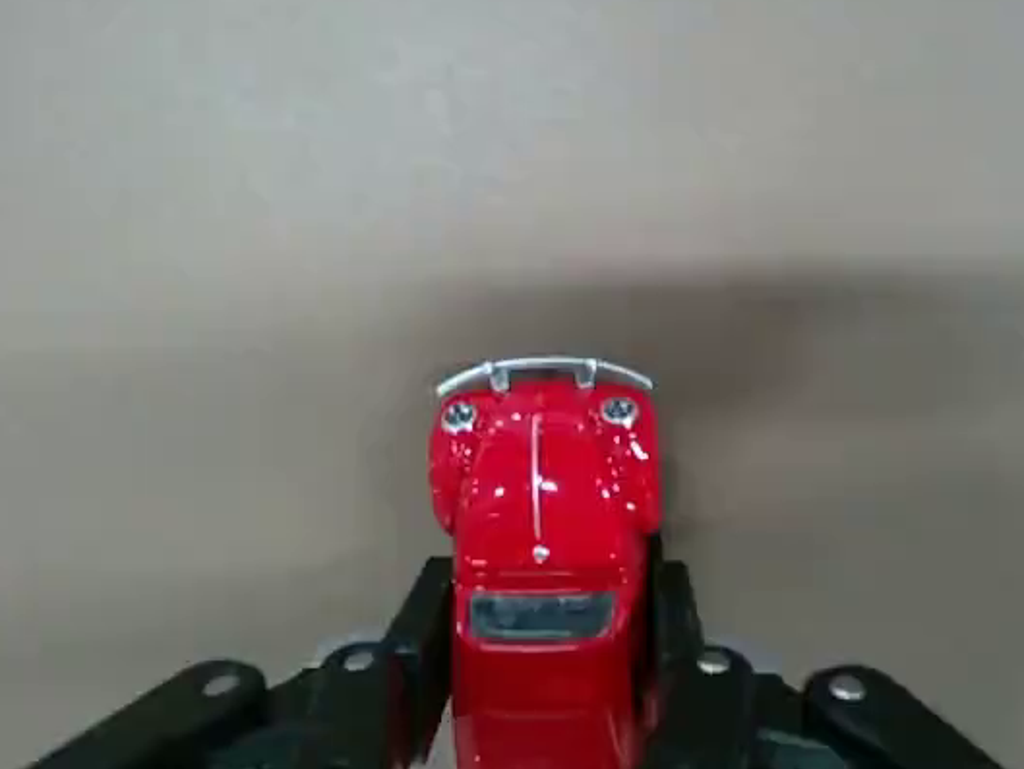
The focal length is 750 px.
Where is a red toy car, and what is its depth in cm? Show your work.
Pixel: (542, 450)
Opposite edges: (456, 586), (646, 578)
Size in the image = √((646 - 456)² + (586 - 578)²) = 190 px
True size ≈ 3.2 cm
Depth = focal length · true size / size in the image = 750 · 3.2 / 190 = 12.6 cm
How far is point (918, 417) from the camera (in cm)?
16.3
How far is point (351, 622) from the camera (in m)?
0.179
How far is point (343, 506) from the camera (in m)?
0.174
